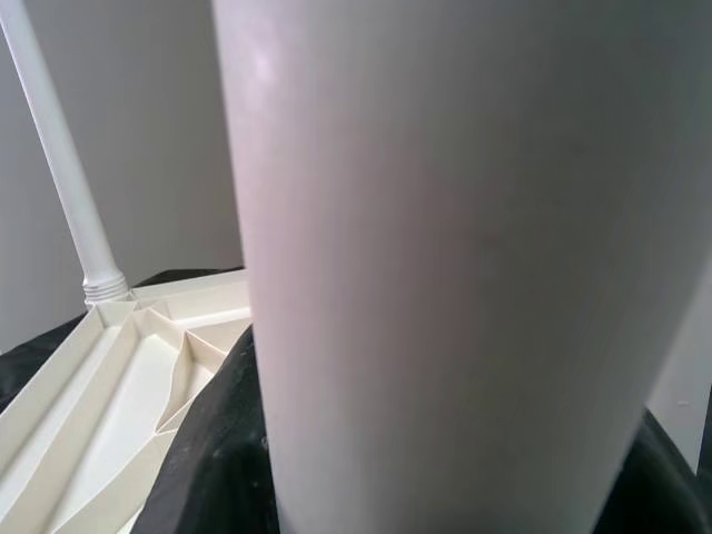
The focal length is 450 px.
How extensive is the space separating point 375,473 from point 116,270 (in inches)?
22.32

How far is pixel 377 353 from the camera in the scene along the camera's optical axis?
53mm

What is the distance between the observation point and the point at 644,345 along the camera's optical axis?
5.7cm

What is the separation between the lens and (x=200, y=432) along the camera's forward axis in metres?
0.063

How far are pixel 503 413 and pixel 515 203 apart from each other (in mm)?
27

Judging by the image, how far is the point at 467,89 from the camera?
0.138 ft

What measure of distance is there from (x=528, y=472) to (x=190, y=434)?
0.047 m

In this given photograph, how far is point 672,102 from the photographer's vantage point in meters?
0.044

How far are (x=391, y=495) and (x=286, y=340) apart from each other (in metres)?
0.025

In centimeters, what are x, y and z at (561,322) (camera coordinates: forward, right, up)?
(5.1, 2.3, -0.7)

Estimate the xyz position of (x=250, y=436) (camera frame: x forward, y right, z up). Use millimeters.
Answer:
(62, -15, -24)

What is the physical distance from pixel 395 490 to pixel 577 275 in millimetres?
36

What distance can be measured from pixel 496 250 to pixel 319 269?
20 millimetres

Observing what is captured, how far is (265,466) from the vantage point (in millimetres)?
63

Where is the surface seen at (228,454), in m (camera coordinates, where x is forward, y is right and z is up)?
(0.061, -0.017, -0.026)

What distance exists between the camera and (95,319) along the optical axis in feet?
1.603

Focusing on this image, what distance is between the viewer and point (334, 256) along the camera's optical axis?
0.050 meters

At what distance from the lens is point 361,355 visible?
0.054 meters
